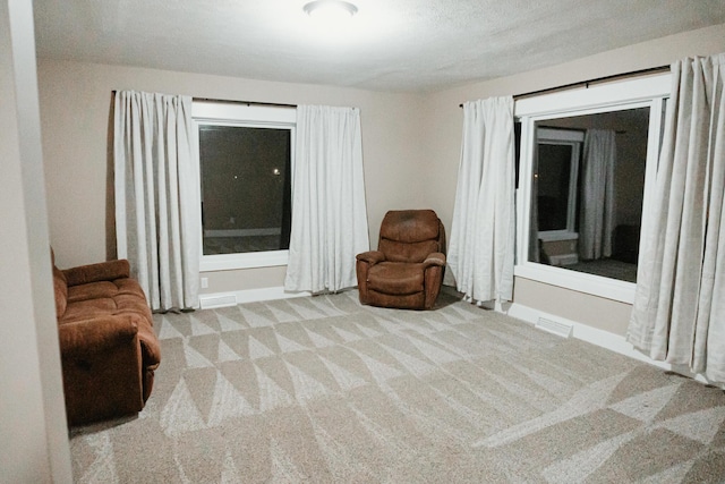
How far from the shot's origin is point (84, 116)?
4.06 m

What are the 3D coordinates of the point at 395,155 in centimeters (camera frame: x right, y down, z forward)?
(42, -108, 559)

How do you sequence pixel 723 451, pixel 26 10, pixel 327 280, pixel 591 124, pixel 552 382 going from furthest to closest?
pixel 327 280
pixel 591 124
pixel 552 382
pixel 723 451
pixel 26 10

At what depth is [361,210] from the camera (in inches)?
208

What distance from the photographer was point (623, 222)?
4387 mm

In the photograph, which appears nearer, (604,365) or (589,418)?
(589,418)

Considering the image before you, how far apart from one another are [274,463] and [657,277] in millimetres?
2805

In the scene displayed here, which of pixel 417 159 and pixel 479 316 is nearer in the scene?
pixel 479 316

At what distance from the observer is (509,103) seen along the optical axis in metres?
4.35

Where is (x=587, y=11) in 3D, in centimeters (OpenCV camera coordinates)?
(134, -137, 266)

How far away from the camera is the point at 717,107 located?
2.83 metres

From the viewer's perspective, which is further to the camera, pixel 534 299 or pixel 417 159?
pixel 417 159

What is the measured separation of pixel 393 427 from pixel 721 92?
2880mm

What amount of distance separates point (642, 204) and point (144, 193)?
14.1ft

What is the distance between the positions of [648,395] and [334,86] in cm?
414

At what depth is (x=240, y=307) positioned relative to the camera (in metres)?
4.73

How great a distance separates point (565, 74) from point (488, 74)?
2.36 ft

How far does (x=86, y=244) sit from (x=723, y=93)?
5.10 metres

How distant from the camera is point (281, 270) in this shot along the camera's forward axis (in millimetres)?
5086

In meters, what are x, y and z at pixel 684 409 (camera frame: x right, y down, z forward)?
(1.93, 1.00, 2.68)

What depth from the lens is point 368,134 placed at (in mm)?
5387

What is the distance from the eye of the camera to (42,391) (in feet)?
4.02

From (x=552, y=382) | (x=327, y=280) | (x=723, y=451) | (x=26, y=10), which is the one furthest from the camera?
(x=327, y=280)
